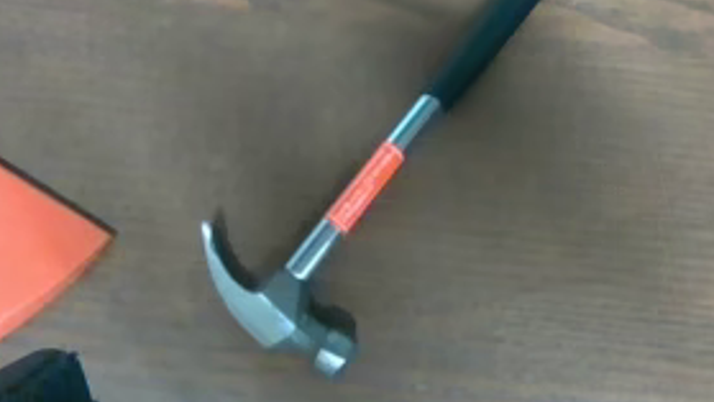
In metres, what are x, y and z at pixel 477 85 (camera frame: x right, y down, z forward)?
(0.047, -0.044, 0.317)

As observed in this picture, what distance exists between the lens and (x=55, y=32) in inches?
12.72

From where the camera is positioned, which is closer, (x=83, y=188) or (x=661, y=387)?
(x=661, y=387)

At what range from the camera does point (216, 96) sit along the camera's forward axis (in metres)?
0.316

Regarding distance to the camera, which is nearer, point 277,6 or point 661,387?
point 661,387

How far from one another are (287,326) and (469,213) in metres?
0.075

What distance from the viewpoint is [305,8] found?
1.071 ft

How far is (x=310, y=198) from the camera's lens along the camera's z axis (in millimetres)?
305

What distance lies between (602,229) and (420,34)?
0.103 meters

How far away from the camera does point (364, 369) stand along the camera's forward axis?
287 millimetres

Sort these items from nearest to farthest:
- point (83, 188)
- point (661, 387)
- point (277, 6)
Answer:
1. point (661, 387)
2. point (83, 188)
3. point (277, 6)

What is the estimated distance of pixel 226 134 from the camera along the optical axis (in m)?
0.312

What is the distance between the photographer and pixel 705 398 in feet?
0.928

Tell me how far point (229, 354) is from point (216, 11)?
12.8 cm

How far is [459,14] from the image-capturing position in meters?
0.326

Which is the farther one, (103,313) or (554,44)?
(554,44)

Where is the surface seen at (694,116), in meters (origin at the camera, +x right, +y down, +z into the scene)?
(0.134, -0.033, 0.313)

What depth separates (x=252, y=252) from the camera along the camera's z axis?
0.982 feet

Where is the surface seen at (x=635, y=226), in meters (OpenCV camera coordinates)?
(0.104, 0.010, 0.301)

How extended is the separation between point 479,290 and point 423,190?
4.1 cm

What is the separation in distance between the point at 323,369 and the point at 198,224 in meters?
0.069

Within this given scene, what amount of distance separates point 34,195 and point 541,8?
197 mm

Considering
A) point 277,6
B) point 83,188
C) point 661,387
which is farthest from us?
point 277,6
